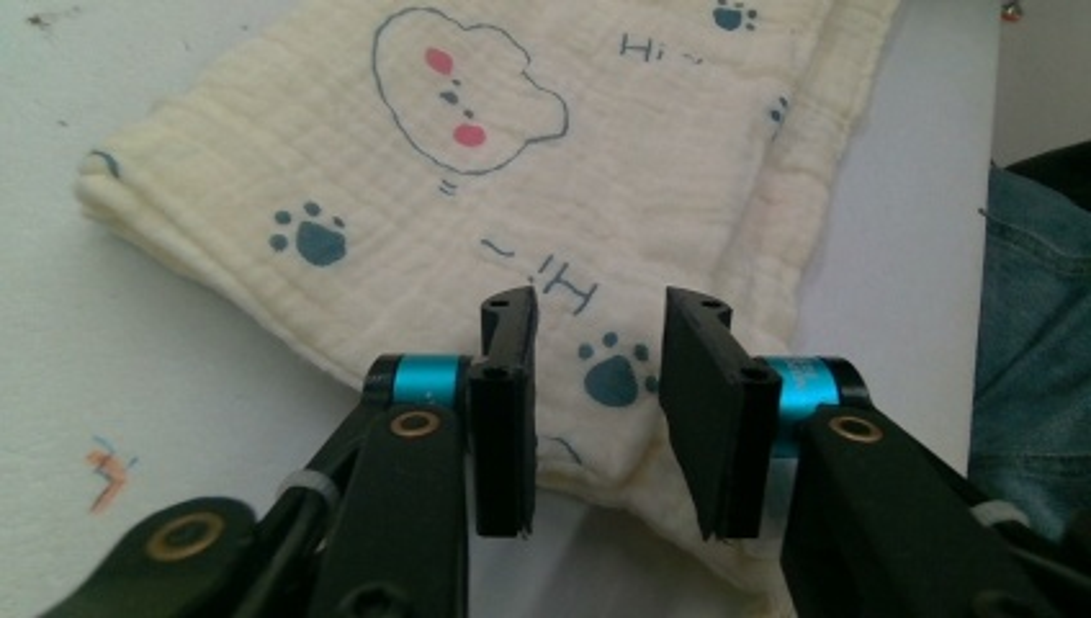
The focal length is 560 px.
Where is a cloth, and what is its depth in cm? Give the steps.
Position in the image: (425, 181)
Edges: (80, 172), (797, 301)
Apparent size = √((797 − 80)² + (301 − 172)²) = 729 px
Actual size ≈ 15.3 cm
Depth = focal length × actual size / apparent size = 560 × 15.3 / 729 = 11.8 cm
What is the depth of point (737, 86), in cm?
17.4
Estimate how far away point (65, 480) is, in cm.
9.6
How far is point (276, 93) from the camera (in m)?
0.13
